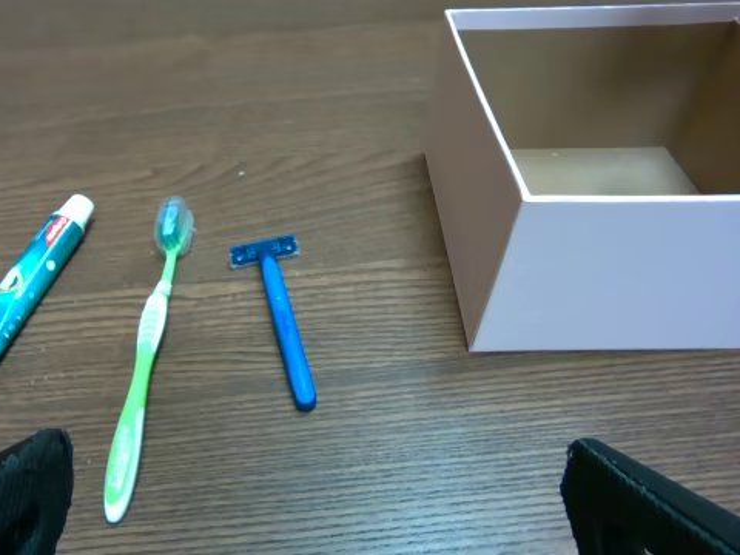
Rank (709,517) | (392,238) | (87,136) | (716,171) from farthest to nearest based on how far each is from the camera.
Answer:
(87,136), (716,171), (392,238), (709,517)

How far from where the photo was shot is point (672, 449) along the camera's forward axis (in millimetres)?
235

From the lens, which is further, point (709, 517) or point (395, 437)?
point (395, 437)

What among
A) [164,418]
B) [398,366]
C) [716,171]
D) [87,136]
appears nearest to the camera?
[164,418]

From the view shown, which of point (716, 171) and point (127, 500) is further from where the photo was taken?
point (716, 171)

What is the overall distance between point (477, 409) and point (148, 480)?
0.15m

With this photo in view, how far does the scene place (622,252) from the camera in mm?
225

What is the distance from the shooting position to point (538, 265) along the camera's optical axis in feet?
0.74

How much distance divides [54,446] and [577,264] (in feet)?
0.69

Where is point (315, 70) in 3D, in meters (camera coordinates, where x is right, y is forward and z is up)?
(-0.054, 0.479, 0.199)

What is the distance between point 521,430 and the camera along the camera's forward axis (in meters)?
0.24

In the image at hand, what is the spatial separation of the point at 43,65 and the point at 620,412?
1.903ft

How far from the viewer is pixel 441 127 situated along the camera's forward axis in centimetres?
32.6

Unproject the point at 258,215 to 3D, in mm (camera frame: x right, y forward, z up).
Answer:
(-76, 333, 42)

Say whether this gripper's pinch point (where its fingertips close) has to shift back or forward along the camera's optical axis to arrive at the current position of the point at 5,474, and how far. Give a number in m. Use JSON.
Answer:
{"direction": "back", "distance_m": 0.024}

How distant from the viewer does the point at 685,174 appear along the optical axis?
0.38m

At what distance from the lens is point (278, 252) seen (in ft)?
1.00

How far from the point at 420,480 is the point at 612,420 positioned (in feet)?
0.32

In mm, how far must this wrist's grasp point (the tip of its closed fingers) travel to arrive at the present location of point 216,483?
143

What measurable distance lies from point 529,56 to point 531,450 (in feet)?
0.84

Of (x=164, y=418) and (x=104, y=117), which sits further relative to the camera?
(x=104, y=117)

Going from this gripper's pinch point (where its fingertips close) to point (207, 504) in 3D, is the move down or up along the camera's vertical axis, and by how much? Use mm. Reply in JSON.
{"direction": "down", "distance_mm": 63}

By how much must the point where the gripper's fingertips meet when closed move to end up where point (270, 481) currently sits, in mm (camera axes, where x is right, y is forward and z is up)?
(-34, 120, -55)

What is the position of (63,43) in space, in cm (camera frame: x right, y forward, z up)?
(-33.4, 51.4, 25.5)

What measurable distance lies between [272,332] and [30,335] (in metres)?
0.14

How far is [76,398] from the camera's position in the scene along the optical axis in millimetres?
235

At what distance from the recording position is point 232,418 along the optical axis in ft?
0.77
